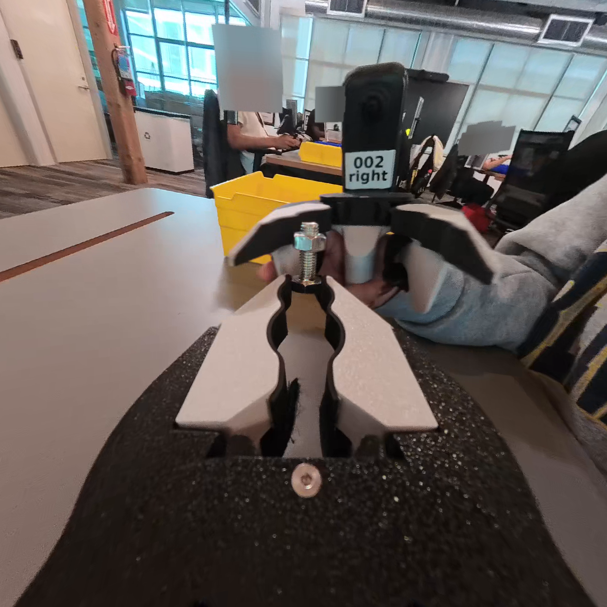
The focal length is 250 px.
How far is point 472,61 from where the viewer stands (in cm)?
491.3

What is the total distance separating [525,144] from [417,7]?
448.2cm

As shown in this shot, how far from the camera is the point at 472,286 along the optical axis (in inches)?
10.09

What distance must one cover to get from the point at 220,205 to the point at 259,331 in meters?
0.31

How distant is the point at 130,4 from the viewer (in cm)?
428.6

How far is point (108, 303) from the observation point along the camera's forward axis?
27.5 centimetres

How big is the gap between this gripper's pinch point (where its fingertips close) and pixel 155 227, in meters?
0.43

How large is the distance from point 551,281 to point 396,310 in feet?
0.62

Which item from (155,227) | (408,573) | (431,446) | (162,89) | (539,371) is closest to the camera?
(408,573)

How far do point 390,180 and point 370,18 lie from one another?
6918 mm

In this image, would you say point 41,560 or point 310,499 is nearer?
point 310,499

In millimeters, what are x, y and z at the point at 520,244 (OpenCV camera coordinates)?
(278, -76, 326)

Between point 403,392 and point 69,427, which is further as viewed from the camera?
point 69,427

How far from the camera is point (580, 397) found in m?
0.22

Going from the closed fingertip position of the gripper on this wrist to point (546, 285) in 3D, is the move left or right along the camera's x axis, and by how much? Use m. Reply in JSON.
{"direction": "right", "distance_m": 0.270}

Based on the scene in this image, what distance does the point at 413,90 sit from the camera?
14.416 feet

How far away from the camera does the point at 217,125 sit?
5.634 feet

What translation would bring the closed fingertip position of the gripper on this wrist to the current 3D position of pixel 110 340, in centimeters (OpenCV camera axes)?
(-17.7, 4.9, 8.2)

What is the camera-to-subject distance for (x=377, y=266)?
204mm

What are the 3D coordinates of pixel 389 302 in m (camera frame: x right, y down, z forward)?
(0.088, -0.001, 0.259)

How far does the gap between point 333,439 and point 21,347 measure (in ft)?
0.88

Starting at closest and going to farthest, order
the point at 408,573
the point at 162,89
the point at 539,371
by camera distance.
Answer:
the point at 408,573 < the point at 539,371 < the point at 162,89

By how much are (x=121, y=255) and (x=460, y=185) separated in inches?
181.57

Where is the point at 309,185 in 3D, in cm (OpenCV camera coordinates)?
(1.2, -23.4, 50.6)

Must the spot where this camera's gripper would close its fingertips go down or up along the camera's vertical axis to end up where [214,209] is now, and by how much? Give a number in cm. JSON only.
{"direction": "up", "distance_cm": 20.5}

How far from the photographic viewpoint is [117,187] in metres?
2.95

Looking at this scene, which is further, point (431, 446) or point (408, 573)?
point (431, 446)
